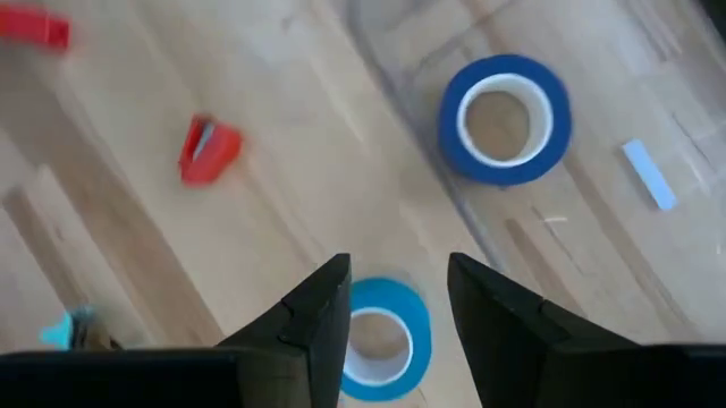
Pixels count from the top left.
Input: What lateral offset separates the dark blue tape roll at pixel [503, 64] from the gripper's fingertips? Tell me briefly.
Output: 5.2 centimeters to the right, more or less.
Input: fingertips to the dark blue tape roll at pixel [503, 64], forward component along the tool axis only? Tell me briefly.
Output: About 8.8 centimeters.
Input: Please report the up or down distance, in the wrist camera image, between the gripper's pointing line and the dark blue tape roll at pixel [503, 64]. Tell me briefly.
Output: Go 5.8 centimeters up.
